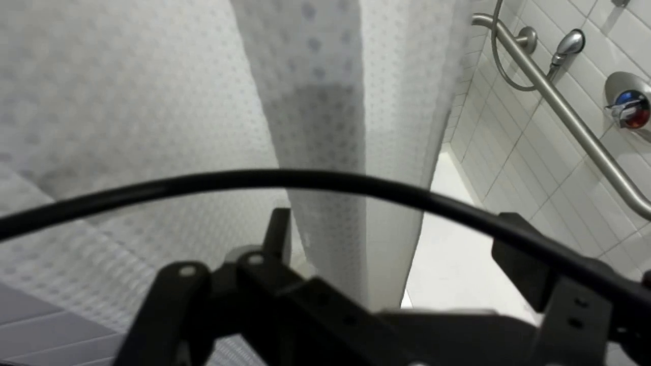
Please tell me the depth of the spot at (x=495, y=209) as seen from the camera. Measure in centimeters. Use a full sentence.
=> The depth of the spot at (x=495, y=209) is 185.2 cm.
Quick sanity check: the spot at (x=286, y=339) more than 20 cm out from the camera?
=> no
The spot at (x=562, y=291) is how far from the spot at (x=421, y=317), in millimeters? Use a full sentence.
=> The spot at (x=562, y=291) lies at a distance from the spot at (x=421, y=317) of about 37 mm.
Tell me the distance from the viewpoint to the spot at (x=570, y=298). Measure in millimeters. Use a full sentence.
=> From where the picture was taken, the spot at (x=570, y=298) is about 92 mm away.
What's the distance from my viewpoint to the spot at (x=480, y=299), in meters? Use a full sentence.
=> Measured from the camera, the spot at (x=480, y=299) is 1.795 m away.
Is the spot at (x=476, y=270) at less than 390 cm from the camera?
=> yes
